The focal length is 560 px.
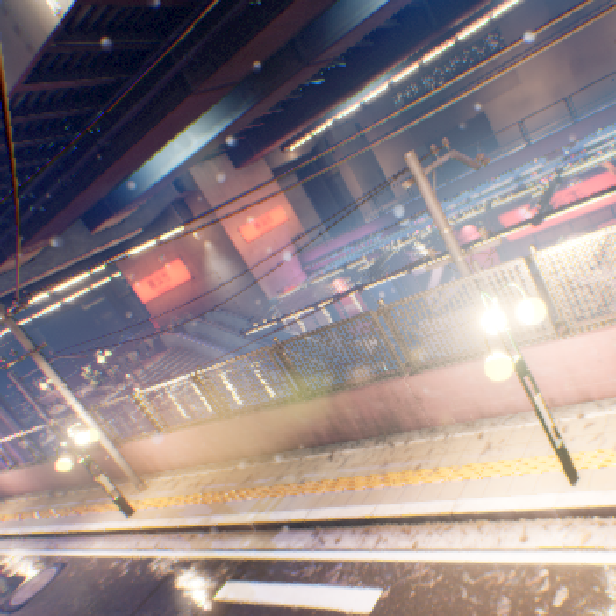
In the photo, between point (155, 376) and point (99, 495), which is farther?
point (155, 376)

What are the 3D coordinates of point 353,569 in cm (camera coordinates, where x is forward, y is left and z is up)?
(704, -62, -345)

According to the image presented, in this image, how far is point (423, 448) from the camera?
846 centimetres

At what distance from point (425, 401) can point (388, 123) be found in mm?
49857

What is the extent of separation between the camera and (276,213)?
40.3 meters

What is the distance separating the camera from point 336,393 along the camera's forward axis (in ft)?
32.3

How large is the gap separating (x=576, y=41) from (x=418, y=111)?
1443 centimetres

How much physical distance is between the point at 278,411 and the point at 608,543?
22.5 ft

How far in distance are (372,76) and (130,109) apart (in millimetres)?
16707

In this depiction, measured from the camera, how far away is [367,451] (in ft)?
31.0

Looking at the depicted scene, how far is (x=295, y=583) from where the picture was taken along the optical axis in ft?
24.6

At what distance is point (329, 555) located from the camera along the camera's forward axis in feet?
25.1

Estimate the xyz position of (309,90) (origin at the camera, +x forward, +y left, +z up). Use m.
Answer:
(33.22, -0.44, 11.98)

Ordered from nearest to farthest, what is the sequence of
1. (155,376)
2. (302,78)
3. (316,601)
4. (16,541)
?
(316,601)
(16,541)
(302,78)
(155,376)

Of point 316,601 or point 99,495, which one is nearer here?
point 316,601

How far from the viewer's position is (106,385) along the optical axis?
35.2 metres

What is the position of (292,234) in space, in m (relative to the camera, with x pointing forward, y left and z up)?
(40.90, 0.75, 4.95)

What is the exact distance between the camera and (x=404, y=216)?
112 ft

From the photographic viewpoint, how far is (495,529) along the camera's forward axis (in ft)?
20.2

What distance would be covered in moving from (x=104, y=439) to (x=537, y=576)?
1142 centimetres

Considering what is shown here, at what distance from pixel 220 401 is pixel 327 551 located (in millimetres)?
4768

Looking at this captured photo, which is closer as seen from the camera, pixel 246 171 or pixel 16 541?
pixel 16 541

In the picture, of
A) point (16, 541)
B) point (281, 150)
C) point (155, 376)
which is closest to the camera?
point (16, 541)
